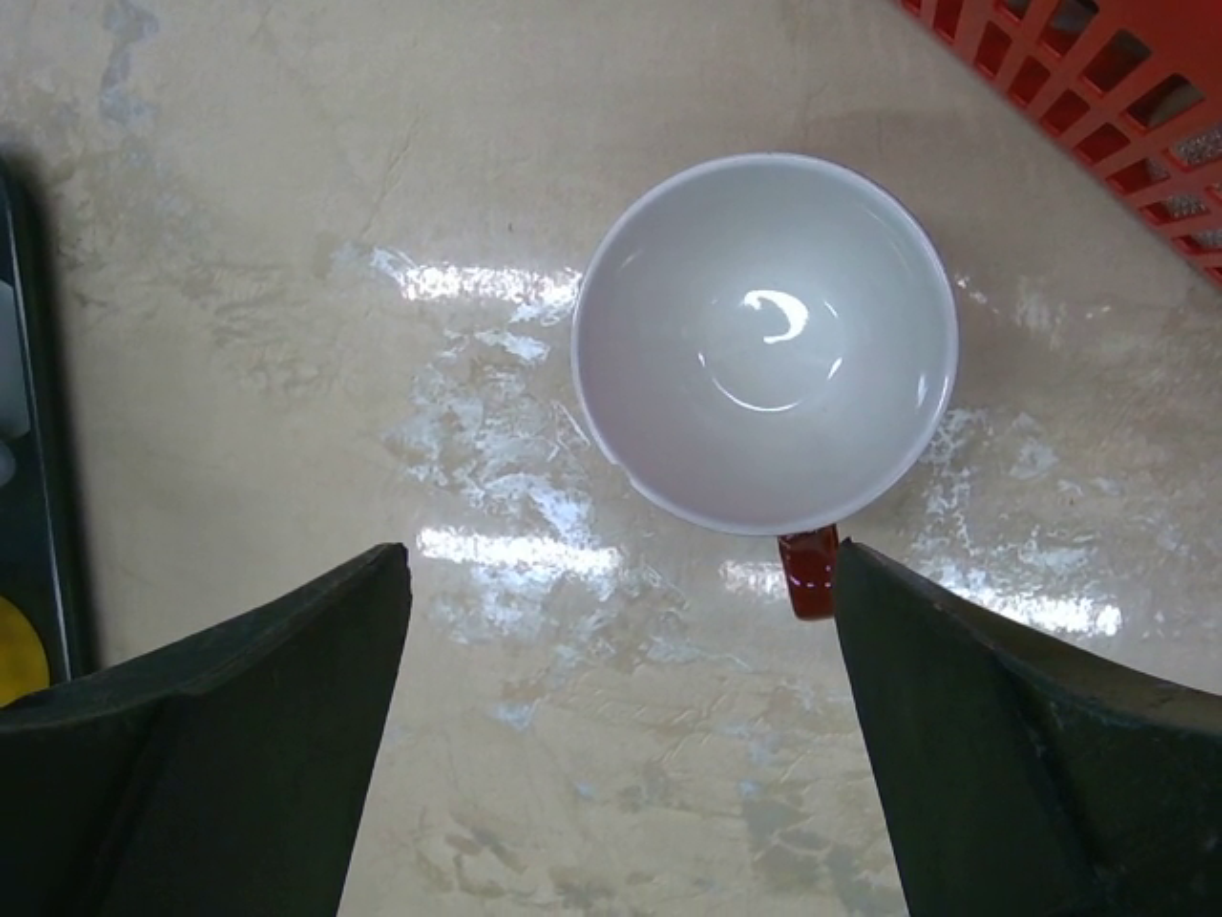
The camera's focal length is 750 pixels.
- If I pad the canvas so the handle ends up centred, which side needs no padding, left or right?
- Left.
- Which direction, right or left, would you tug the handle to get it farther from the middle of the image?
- Right.
